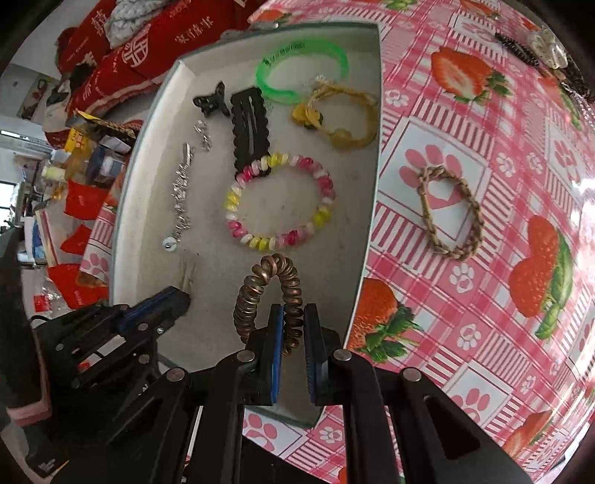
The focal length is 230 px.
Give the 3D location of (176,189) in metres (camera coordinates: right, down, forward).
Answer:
(-0.097, -0.055, 0.170)

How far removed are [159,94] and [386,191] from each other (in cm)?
23.5

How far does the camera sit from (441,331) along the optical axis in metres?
0.12

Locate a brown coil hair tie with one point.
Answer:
(268, 287)

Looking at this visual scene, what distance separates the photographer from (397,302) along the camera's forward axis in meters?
0.13

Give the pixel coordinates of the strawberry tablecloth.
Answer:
[483, 335]

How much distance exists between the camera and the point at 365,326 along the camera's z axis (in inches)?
5.25

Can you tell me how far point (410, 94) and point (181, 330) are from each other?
0.27 m

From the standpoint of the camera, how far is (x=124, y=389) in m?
0.08

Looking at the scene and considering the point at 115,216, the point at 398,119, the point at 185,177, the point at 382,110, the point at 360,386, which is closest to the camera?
the point at 360,386

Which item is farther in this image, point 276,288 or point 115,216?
point 115,216

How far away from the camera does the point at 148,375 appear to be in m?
0.09

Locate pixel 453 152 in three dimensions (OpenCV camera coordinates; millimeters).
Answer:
(110, -69, 116)

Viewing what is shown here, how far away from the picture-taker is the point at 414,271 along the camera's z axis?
0.410 ft

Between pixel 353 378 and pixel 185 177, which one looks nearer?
pixel 353 378

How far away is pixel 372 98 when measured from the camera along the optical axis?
0.404ft

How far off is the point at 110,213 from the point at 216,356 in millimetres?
195

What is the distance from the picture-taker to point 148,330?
0.382ft

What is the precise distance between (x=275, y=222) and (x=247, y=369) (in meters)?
0.10
